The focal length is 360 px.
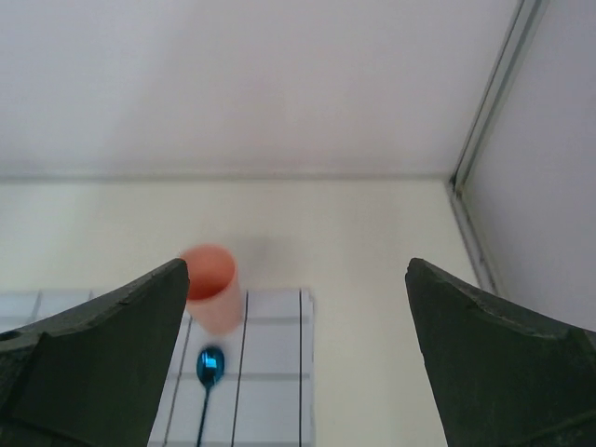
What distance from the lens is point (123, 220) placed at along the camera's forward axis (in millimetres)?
689

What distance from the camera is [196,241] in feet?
2.137

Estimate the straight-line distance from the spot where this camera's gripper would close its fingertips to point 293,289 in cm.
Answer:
43.9

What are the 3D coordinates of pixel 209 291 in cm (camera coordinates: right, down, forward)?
(-12.9, 9.5, 51.1)

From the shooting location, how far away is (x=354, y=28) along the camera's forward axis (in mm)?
561

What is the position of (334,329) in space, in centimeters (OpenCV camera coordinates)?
(5.0, 15.6, 53.8)

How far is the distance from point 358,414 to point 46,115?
74.4 cm

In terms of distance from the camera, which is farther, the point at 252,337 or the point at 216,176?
the point at 216,176

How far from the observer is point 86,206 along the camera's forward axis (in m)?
0.716

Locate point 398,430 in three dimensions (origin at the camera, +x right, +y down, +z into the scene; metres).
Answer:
(0.121, 0.257, 0.448)

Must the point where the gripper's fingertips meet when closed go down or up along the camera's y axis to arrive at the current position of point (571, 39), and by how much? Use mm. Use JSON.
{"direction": "up", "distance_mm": 248}

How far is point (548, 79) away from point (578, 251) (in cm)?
23.9

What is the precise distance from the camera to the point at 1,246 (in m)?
0.650

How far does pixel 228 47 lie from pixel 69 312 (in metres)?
0.583

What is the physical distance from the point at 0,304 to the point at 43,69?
15.58 inches

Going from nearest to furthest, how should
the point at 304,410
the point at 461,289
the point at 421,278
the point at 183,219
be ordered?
the point at 461,289 < the point at 421,278 < the point at 304,410 < the point at 183,219

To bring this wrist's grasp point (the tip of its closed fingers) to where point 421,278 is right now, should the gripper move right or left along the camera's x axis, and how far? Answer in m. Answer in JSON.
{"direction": "right", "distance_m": 0.045}

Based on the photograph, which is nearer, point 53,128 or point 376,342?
point 376,342

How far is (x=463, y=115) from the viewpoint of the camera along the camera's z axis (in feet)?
2.206

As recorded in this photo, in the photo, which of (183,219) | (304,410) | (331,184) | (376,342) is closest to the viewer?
(304,410)

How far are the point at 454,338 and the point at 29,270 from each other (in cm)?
72.3

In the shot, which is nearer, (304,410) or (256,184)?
(304,410)

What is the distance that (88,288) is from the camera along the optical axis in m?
0.590

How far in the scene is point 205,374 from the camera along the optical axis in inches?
18.88

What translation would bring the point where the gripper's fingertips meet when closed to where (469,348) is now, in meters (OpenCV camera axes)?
(0.046, 0.016, -0.055)

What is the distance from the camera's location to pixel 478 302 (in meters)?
0.096

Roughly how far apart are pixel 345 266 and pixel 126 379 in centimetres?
53.1
